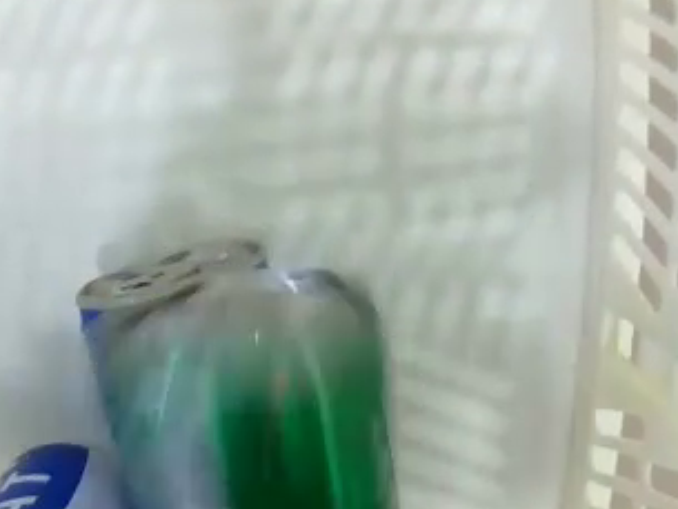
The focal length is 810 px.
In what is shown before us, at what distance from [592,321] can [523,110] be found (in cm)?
6.5

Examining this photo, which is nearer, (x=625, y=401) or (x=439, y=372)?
(x=625, y=401)

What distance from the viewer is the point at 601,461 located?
0.743 ft

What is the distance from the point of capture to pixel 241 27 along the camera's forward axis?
0.218 metres

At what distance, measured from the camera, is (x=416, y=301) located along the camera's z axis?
0.771ft

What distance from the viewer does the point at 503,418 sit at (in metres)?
0.243

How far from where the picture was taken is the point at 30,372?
233 mm

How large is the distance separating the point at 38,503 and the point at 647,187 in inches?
7.10

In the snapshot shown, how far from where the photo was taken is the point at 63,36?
21.5cm

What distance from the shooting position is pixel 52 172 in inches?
8.77

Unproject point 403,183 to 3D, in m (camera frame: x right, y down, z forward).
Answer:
(0.018, -0.020, 0.229)

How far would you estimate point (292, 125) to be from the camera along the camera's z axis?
0.736 ft

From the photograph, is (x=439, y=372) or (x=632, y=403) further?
(x=439, y=372)

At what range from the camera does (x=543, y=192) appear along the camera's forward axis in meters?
0.231

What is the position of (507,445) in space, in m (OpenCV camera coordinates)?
(0.054, 0.059, 0.245)

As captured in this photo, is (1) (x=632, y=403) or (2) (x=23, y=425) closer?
(1) (x=632, y=403)

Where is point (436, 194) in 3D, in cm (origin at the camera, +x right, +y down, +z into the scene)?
(2.8, -1.7, 23.0)

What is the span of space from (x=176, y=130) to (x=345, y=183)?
5.0 cm

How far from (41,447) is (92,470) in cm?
2.5

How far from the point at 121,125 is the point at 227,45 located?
38 mm

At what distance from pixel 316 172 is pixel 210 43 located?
1.85 inches
